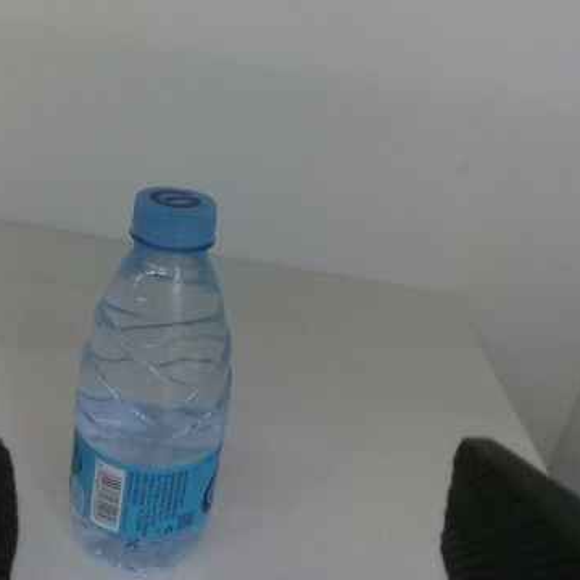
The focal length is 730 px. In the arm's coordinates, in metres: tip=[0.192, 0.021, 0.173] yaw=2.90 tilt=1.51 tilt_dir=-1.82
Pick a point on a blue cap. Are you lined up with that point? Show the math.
Blue cap: pixel (174, 211)
Spot straight below the gripper: below the picture
Gap right in the picture ~ -0.016 m
Gap up in the picture ~ 0.160 m
Picture right, in the arm's axes = (cos(yaw), sin(yaw)) = (cos(2.90), sin(2.90)) = (-0.971, 0.239)
Picture up, in the arm's axes = (-sin(yaw), cos(yaw)) = (-0.239, -0.971)
Move = gap right * picture right + gap up * picture up = -0.016 * (-0.971, 0.239) + 0.160 * (-0.239, -0.971) = (-0.023, -0.159) m
New position = tip + move = (0.192, 0.021) + (-0.023, -0.159) = (0.169, -0.138) m
Distance to move = sqrt((-0.023)**2 + (-0.159)**2) = 0.161 m
Lined up (within 0.02 m)? 0.161 >= 0.02, so no
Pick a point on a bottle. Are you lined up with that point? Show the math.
Bottle: pixel (153, 393)
Spot straight below the gripper: below the picture
Gap right in the picture ~ -0.014 m
Gap up in the picture ~ 0.142 m
Picture right, in the arm's axes = (cos(yaw), sin(yaw)) = (cos(2.90), sin(2.90)) = (-0.971, 0.239)
Picture up, in the arm's axes = (-sin(yaw), cos(yaw)) = (-0.239, -0.971)
Move = gap right * picture right + gap up * picture up = -0.014 * (-0.971, 0.239) + 0.142 * (-0.239, -0.971) = (-0.020, -0.141) m
New position = tip + move = (0.192, 0.021) + (-0.020, -0.141) = (0.172, -0.120) m
Distance to move = sqrt((-0.020)**2 + (-0.141)**2) = 0.142 m
Lined up (within 0.02 m)? 0.142 >= 0.02, so no
